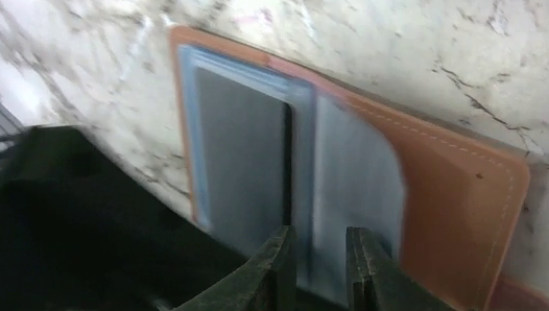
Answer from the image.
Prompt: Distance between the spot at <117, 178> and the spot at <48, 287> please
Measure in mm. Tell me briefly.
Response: Just about 36 millimeters.

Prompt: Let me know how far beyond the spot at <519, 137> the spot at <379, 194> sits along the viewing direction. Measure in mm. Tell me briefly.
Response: Around 36 millimeters deeper.

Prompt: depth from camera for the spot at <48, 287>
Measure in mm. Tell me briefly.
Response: Looks like 139 millimeters.

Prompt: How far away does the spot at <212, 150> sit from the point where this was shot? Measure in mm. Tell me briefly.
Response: I'd estimate 209 millimeters.

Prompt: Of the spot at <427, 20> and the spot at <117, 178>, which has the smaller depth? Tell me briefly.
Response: The closer one is the spot at <427, 20>.

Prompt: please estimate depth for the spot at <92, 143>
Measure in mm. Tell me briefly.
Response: Somewhere near 143 millimeters.

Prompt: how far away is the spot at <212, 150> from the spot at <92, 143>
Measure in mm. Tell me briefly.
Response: About 71 millimeters apart.

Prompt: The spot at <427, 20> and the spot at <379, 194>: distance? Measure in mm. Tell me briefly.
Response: Close to 56 millimeters.

